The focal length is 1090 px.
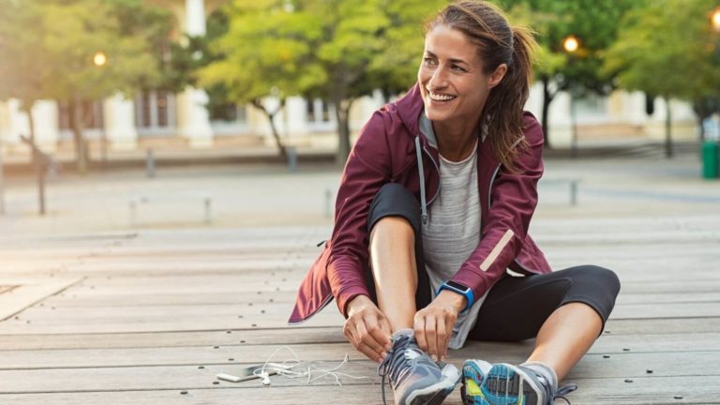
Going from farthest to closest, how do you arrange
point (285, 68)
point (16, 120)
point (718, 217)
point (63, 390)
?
point (16, 120), point (285, 68), point (718, 217), point (63, 390)

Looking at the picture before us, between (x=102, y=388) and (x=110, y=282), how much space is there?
9.27 ft

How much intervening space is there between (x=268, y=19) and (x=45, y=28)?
20.4 ft

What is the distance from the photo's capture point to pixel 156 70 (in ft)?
119

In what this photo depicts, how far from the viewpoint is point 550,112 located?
52.2 meters

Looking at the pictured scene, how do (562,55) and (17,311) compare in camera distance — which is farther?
(562,55)

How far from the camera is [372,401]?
3281 millimetres

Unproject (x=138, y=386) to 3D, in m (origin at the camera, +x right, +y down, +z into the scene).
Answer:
(-0.72, 0.60, 3.52)

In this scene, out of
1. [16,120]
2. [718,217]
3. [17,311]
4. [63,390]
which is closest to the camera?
[63,390]

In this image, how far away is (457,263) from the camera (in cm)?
395

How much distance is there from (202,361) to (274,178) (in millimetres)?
24114

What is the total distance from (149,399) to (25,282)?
330 centimetres

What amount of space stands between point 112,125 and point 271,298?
47134mm

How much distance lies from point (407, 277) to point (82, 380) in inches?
44.9

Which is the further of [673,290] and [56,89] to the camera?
[56,89]

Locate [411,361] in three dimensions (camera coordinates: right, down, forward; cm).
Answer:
(15, 45, 309)

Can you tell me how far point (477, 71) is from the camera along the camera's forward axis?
3670 millimetres

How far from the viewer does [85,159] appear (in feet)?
113

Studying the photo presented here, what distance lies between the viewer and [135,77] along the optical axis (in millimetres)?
34062

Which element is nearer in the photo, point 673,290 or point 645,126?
point 673,290

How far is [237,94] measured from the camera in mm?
32688

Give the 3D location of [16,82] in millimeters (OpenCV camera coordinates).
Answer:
(-8583, -2986, 27188)

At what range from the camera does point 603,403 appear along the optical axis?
323 centimetres
